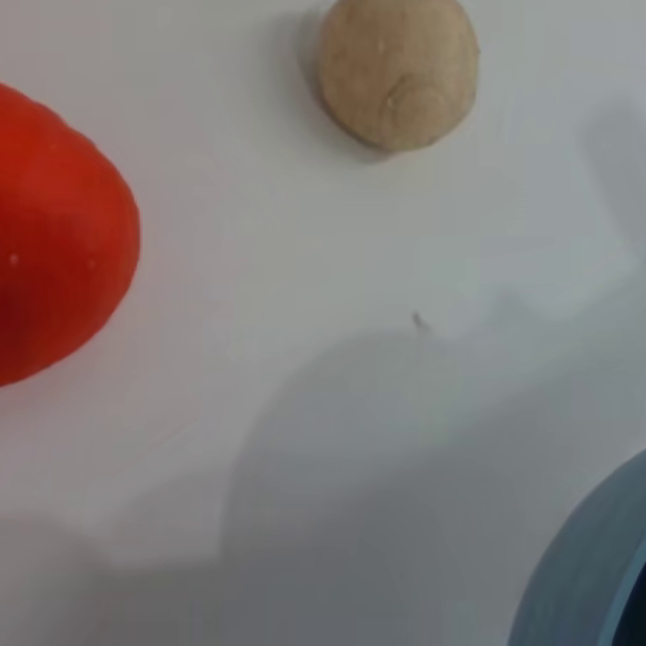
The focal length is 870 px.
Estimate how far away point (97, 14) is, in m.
0.296
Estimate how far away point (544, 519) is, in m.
0.297
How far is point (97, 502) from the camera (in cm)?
23.8
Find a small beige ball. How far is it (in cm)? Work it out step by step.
Position in the image: (400, 50)
Edge pixels: (318, 61), (477, 61)
Apparent span = 477 - 318 = 159 px
Real span ≈ 5.5 cm
Depth = focal length × real span / apparent span = 870 × 5.5 / 159 = 30.1 cm
